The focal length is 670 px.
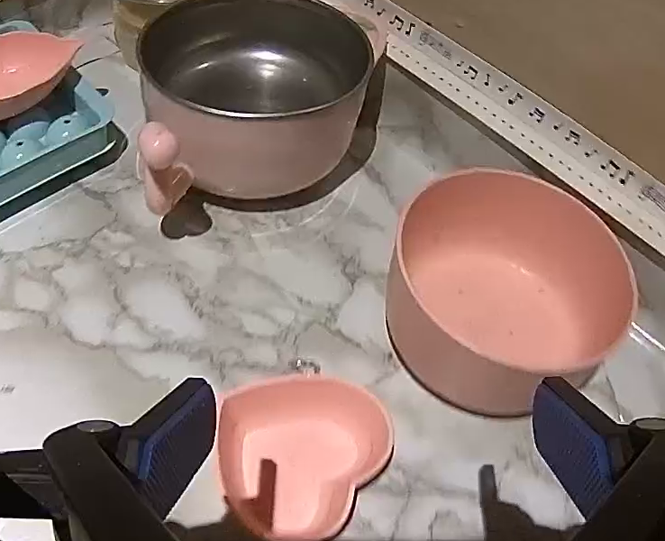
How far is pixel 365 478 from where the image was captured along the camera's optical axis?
25.5cm

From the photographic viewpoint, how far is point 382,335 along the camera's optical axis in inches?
12.61

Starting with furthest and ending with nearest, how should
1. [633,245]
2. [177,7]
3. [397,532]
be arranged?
[177,7]
[633,245]
[397,532]

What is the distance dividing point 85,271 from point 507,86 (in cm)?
24.0

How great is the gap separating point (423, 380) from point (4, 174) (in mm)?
228

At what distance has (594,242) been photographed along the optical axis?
0.307 meters

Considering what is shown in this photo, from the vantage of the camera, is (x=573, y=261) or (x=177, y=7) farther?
(x=177, y=7)

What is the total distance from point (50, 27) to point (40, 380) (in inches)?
10.55

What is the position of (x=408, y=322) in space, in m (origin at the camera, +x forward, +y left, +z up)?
(0.277, -0.031, -0.021)

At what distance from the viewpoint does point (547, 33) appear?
312 millimetres

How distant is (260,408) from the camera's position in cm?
27.3

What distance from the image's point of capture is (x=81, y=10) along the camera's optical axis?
43.5 cm

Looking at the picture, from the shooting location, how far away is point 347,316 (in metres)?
0.325

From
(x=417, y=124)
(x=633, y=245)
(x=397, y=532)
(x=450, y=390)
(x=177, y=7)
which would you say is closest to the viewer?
(x=397, y=532)

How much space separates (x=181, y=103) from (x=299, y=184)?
7.9 cm

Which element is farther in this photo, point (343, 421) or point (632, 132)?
point (632, 132)

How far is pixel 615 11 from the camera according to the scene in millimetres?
277

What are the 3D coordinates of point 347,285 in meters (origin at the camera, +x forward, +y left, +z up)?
(0.336, -0.007, -0.007)

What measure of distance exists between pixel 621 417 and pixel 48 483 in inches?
11.22

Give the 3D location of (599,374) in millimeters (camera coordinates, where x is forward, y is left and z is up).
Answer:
(319, -133, -54)

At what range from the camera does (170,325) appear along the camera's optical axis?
30.8 cm

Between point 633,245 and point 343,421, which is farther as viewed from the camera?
point 633,245

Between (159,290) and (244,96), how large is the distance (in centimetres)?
12.6
